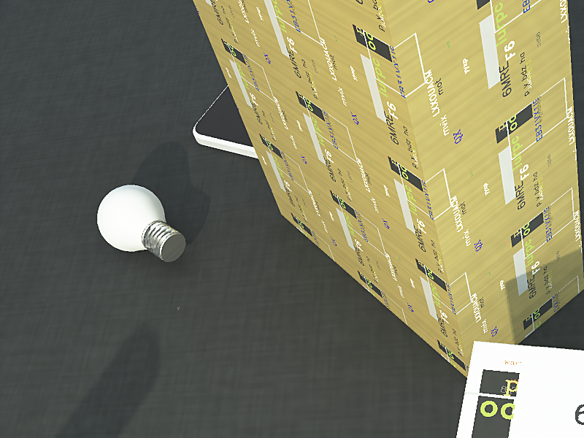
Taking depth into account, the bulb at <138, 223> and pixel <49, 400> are 9.8cm apart.
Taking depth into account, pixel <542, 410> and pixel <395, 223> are 8.9cm apart.
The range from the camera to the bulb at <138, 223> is 46.8cm.
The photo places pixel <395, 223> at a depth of 34.6cm.
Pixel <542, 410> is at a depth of 29.5cm.
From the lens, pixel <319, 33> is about 29.6cm away.
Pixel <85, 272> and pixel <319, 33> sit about 25.0cm from each other.
